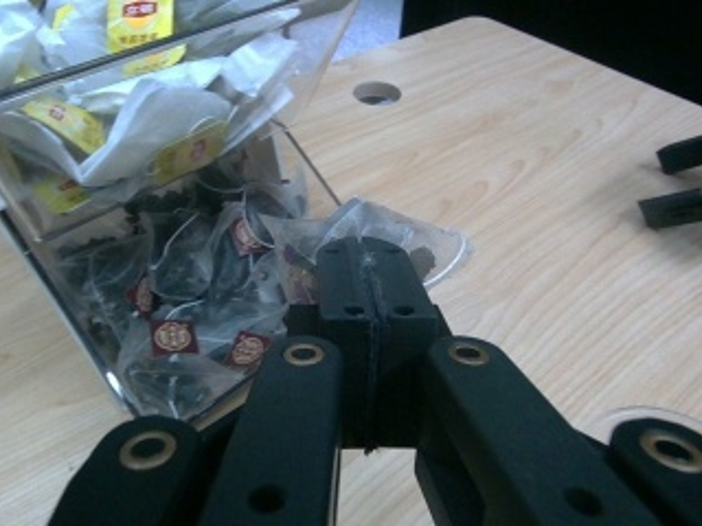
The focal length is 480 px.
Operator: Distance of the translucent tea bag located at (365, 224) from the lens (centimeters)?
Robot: 14.7 centimeters
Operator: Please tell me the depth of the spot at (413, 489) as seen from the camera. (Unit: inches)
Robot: 9.4 inches
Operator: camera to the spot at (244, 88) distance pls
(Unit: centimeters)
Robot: 17.3 centimeters
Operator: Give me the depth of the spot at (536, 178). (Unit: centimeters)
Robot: 41.6 centimeters
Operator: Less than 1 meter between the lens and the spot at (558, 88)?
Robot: yep
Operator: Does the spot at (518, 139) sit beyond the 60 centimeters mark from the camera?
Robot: nope
